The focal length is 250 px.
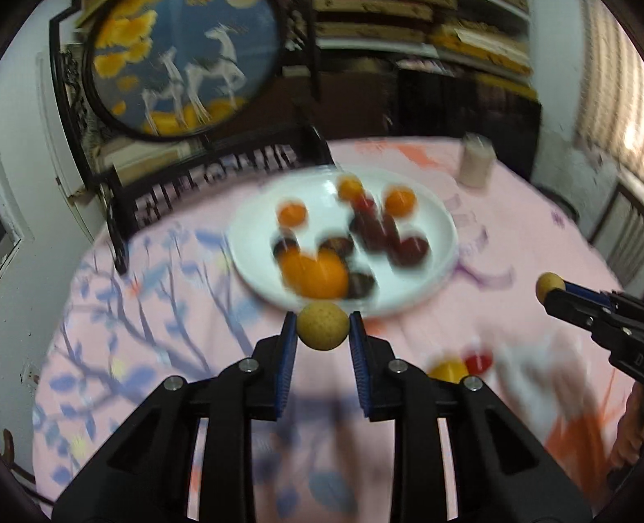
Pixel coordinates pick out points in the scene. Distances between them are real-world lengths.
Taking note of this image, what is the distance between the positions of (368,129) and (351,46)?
408 millimetres

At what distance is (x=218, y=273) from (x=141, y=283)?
11.8 cm

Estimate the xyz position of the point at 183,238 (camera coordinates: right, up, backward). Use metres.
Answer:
(-0.193, 0.031, -0.311)

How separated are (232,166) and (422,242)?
31.0cm

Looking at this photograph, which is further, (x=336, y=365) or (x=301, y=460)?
(x=336, y=365)

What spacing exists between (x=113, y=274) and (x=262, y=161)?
304mm

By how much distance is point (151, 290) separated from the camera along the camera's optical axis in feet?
0.83

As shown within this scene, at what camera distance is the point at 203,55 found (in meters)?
0.23

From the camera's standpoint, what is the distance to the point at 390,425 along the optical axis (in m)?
0.15

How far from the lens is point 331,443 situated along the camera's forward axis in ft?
0.48

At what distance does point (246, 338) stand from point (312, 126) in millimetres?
350

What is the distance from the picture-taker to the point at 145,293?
25.2 centimetres

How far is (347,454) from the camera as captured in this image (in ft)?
0.46

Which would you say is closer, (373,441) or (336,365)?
(373,441)

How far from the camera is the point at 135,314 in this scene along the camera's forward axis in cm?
23.0

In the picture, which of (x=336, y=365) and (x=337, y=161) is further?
(x=337, y=161)

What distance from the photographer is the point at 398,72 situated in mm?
784

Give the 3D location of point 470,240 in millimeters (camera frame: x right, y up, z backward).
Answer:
(195, 27, -289)

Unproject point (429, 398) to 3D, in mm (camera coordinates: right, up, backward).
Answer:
(31, -40, -60)

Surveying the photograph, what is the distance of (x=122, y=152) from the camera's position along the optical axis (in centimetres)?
84.1

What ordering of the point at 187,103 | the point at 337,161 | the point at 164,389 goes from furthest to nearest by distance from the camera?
the point at 337,161, the point at 187,103, the point at 164,389

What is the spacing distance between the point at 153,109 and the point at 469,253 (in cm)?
45.6

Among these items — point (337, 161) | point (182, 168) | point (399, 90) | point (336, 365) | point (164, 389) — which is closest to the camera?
point (164, 389)
